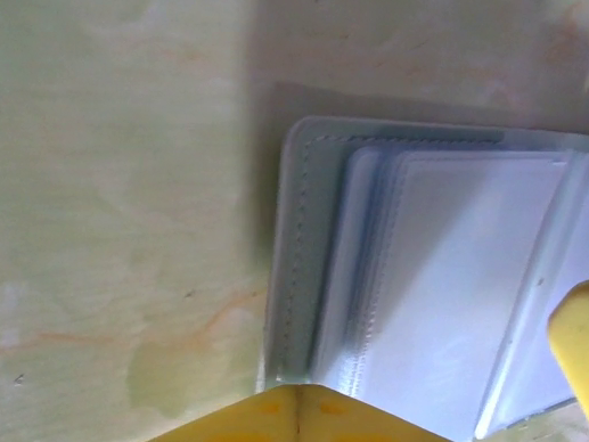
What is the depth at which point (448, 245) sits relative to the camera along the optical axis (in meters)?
0.098

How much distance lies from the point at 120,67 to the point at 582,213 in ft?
0.401

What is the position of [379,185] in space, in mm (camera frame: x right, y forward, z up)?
(17, 87, 7)

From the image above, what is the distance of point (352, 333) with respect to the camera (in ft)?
0.315

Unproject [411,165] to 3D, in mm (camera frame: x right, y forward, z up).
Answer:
(23, 86, 11)

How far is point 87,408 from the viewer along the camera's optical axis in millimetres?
82

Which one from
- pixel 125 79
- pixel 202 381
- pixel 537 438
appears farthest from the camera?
pixel 537 438

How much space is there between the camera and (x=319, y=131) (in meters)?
0.082

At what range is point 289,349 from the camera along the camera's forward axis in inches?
3.73

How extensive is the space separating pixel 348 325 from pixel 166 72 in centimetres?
6.1

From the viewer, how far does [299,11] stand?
0.247ft

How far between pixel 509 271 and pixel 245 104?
0.264 ft

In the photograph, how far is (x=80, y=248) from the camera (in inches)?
2.82

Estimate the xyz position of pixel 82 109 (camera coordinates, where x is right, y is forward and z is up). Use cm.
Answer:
(-3.1, 6.5, 1.6)

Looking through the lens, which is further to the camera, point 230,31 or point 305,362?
point 305,362

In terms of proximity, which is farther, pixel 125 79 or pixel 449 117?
pixel 449 117

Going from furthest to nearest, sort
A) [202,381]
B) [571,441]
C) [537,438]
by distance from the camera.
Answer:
[571,441] → [537,438] → [202,381]

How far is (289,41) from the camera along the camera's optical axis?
76 millimetres

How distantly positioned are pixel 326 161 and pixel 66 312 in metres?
0.052

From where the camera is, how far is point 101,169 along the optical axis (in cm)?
6.9

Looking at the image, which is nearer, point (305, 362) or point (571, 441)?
point (305, 362)

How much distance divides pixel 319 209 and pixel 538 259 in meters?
0.071
